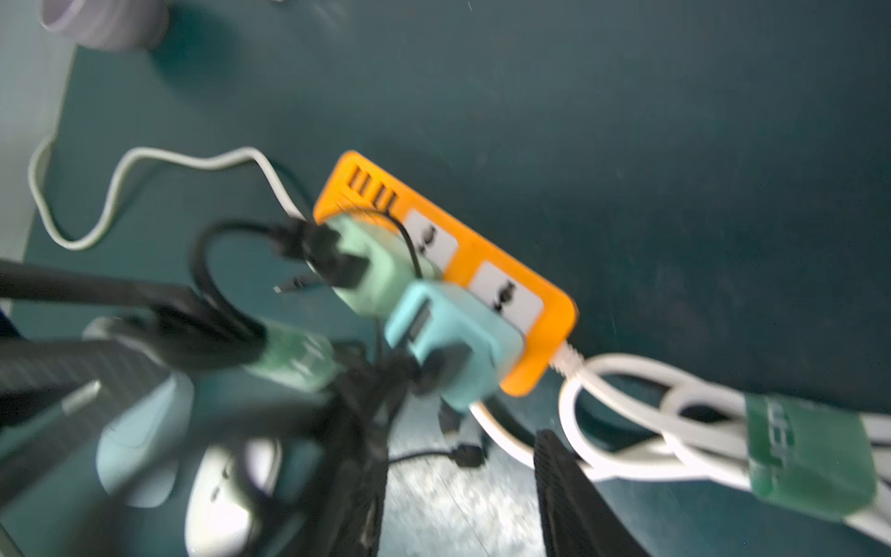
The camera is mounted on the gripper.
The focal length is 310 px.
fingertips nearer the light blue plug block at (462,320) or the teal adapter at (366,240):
the light blue plug block
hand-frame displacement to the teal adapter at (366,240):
3.6 cm to the left; 4.2 cm up; 5.5 cm forward
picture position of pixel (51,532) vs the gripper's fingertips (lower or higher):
lower
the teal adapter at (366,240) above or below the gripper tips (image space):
above
